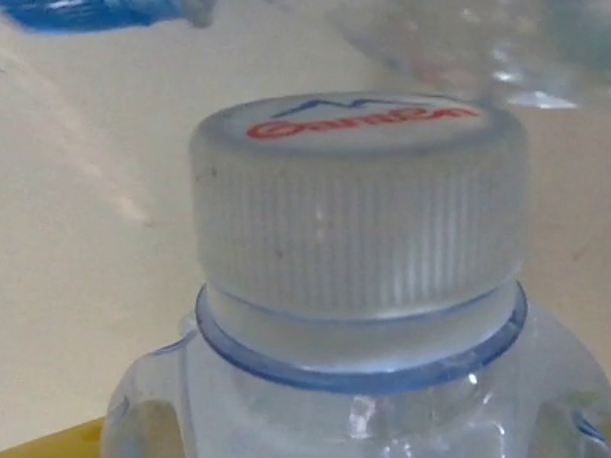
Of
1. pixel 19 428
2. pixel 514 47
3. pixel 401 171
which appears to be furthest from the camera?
pixel 19 428

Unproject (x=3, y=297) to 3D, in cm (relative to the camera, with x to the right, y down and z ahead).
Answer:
(-5.2, 1.2, 11.1)

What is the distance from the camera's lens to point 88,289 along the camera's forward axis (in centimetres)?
11.0

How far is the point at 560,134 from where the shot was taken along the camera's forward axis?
0.322 feet

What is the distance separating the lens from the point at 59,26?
0.306 feet

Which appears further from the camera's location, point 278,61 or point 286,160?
point 278,61

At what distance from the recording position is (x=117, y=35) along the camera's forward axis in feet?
0.314

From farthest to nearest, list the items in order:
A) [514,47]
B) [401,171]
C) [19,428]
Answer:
[19,428] > [514,47] > [401,171]

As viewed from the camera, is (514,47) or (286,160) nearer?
(286,160)

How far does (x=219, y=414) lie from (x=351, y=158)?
0.035 meters

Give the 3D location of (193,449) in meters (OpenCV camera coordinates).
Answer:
(-0.013, 0.026, 0.076)

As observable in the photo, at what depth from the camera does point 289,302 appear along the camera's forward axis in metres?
0.072

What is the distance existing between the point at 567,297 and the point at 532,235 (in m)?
0.014

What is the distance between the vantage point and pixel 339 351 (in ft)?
0.236

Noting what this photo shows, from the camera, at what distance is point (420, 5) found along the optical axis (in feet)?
0.299

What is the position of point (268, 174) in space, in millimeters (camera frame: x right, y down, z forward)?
(-4, -6, 69)

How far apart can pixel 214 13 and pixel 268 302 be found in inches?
1.84

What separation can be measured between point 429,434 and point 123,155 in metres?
0.064

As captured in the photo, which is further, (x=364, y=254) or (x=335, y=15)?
(x=335, y=15)

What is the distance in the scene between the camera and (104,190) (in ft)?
0.342

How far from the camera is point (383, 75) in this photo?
96mm

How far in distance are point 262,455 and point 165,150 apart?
51mm
